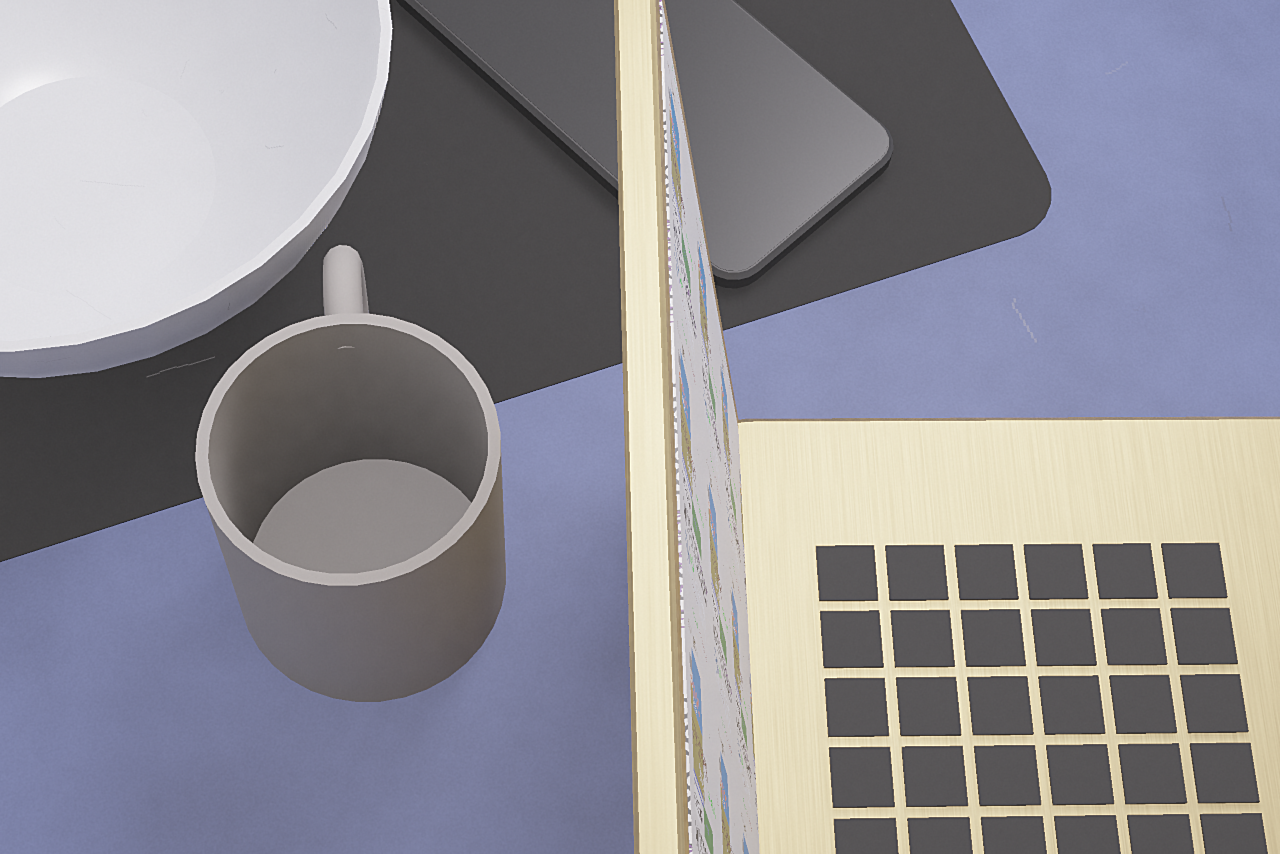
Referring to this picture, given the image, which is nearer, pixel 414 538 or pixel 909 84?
pixel 414 538

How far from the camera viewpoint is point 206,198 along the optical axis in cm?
64.0

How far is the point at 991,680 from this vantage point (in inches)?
22.58

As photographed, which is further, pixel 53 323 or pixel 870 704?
pixel 53 323

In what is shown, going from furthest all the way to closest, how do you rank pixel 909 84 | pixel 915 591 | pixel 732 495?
1. pixel 909 84
2. pixel 915 591
3. pixel 732 495

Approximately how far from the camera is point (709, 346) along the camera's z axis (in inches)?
19.42

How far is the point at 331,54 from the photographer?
626 millimetres

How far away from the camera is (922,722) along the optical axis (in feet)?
1.86

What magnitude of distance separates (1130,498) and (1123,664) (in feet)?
0.16

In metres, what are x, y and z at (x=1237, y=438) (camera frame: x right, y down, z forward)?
(0.168, 0.003, 0.610)

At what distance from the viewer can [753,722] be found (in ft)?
1.86

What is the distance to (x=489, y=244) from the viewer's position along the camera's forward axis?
0.64 m

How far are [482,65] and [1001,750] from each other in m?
0.26

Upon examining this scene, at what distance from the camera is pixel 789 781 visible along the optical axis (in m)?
0.56

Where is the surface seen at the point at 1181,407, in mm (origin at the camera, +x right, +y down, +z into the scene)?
(156, -6, 627)

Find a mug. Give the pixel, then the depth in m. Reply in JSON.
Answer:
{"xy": [357, 492], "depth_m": 0.600}

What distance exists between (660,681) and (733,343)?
28.7 centimetres

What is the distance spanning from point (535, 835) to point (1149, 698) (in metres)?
0.17
